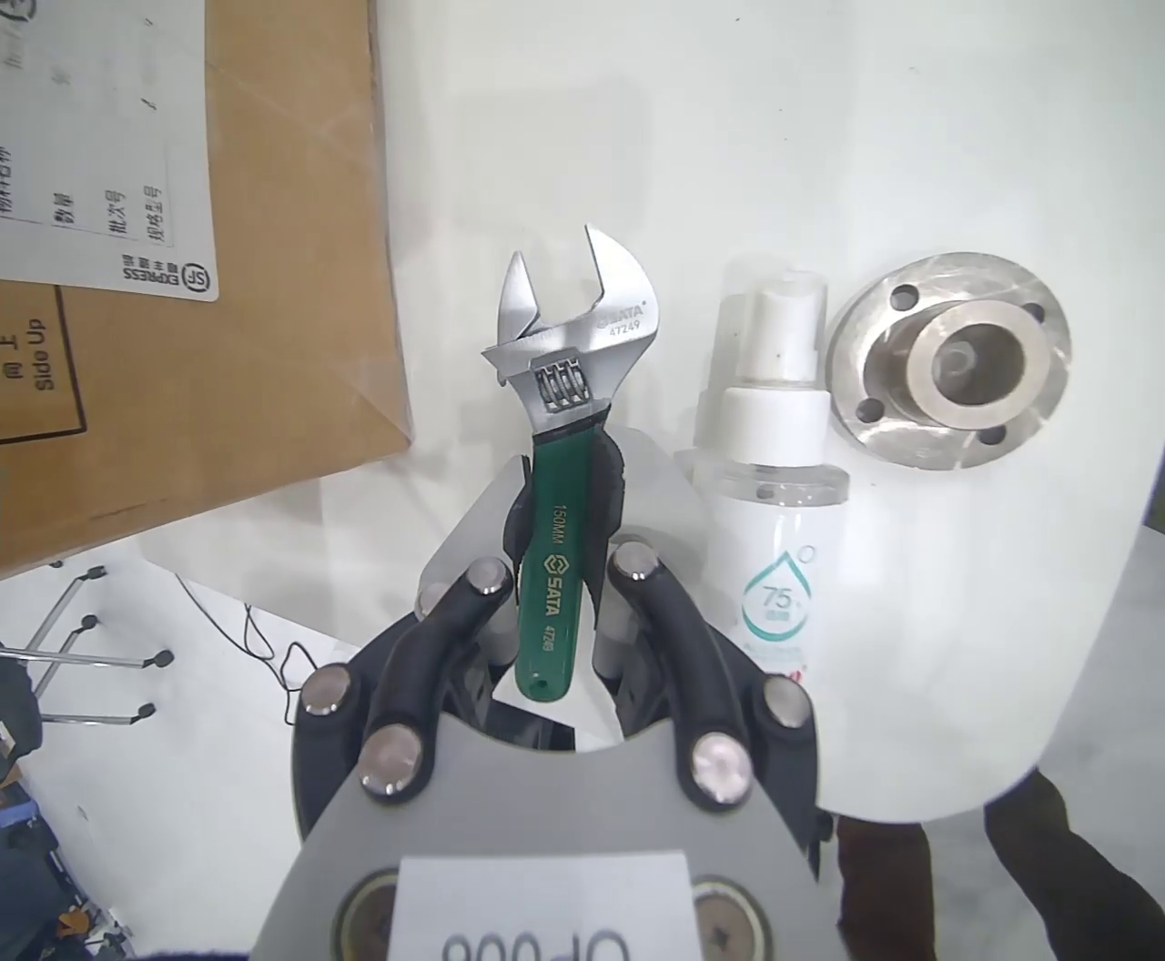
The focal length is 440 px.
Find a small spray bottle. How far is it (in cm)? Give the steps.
Pixel: (770, 495)
Edges: (704, 459), (848, 483)
Apparent size = sqrt((848 - 704)^2 + (483 - 459)^2) = 146 px
True size ≈ 3.5 cm
Depth = focal length * true size / apparent size = 440 * 3.5 / 146 = 10.5 cm
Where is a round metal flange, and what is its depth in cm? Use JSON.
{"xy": [948, 361], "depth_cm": 10.1}
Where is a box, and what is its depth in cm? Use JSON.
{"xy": [147, 411], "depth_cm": 9.8}
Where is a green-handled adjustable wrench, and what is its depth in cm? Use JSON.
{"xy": [564, 371], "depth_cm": 11.6}
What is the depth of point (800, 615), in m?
0.104
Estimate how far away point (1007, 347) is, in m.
0.090
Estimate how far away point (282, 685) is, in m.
1.292
